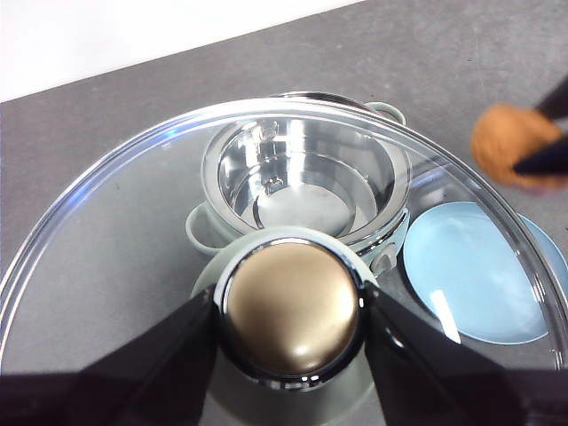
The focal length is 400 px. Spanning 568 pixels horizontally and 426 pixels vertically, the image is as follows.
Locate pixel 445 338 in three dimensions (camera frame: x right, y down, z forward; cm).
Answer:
(3.5, 2.8, 9.2)

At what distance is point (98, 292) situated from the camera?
1.686 feet

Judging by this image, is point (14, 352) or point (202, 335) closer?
point (202, 335)

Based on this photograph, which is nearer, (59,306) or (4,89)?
(59,306)

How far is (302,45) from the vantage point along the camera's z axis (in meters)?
0.812

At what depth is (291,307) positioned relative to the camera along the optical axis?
0.351 ft

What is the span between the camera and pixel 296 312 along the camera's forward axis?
0.106 m

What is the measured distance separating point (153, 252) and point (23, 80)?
0.446 metres

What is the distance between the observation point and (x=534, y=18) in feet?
2.809

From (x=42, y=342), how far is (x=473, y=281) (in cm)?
52.6

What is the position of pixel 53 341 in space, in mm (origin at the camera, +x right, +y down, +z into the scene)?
(-279, 151, 477)

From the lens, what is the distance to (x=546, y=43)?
80.3 cm

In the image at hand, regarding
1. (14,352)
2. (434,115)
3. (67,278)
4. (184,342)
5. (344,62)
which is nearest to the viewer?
(184,342)

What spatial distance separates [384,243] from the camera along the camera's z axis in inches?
16.86

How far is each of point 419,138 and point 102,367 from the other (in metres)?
0.159

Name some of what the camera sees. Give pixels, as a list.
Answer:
- glass lid [115,230]

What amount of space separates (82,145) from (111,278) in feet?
0.880

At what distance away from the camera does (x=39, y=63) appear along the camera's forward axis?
0.710m
